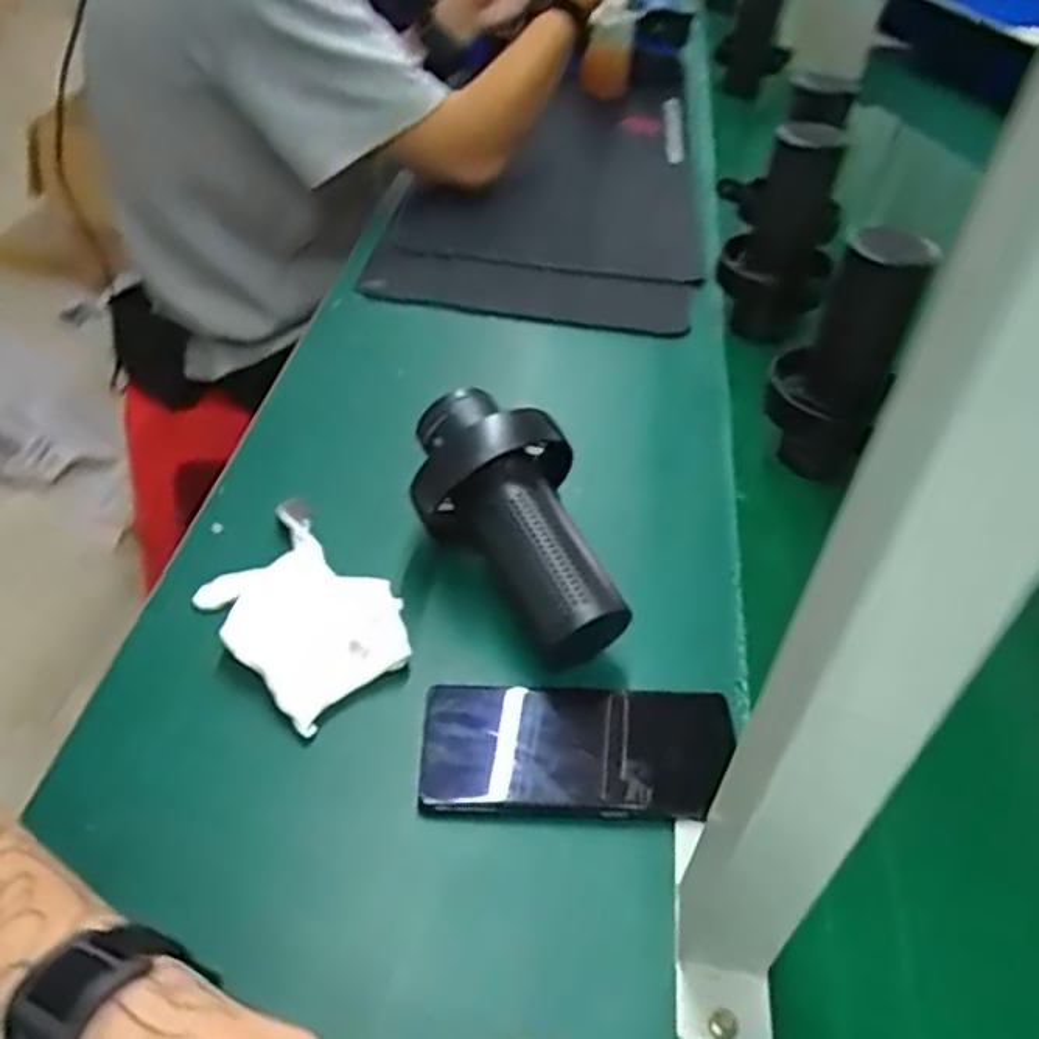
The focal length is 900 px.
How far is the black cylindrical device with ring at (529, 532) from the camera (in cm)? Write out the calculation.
Opposite edges: (429, 405), (626, 629)
True size ≈ 17.6 cm
Apparent size = √((626 − 429)² + (629 − 405)²) = 298 px
Distance from the camera = focal length × true size ÷ apparent size = 900 × 17.6 ÷ 298 = 53.2 cm
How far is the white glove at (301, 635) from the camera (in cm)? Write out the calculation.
Opposite edges: (276, 509), (407, 663)
True size ≈ 11.6 cm
Apparent size = √((407 − 276)² + (663 − 509)²) = 202 px
Distance from the camera = focal length × true size ÷ apparent size = 900 × 11.6 ÷ 202 = 51.7 cm
